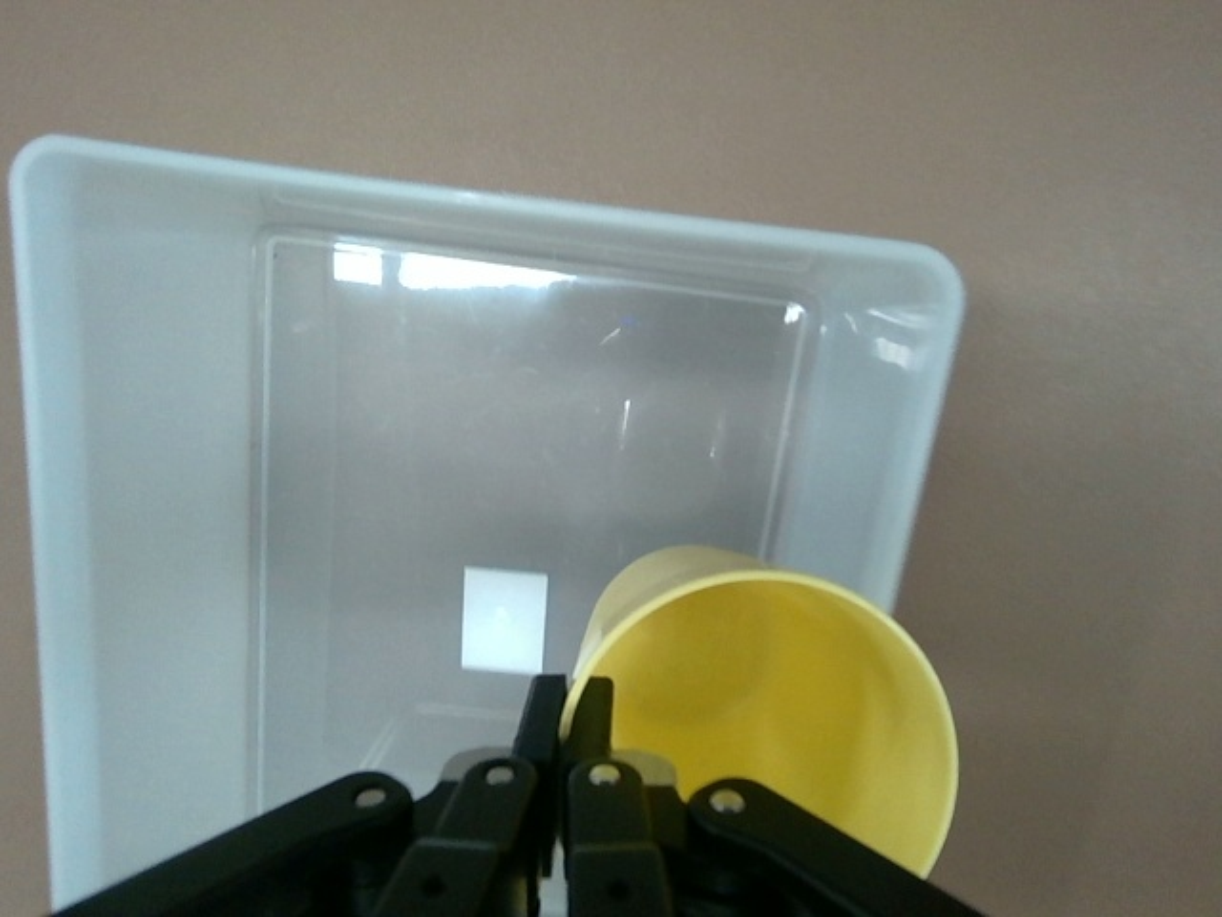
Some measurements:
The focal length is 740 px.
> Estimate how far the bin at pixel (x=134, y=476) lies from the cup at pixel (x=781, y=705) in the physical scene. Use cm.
21.6 cm
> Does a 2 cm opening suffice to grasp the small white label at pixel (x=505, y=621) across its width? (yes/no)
no
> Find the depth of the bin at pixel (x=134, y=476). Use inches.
9.4 in
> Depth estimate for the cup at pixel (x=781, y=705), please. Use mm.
209 mm
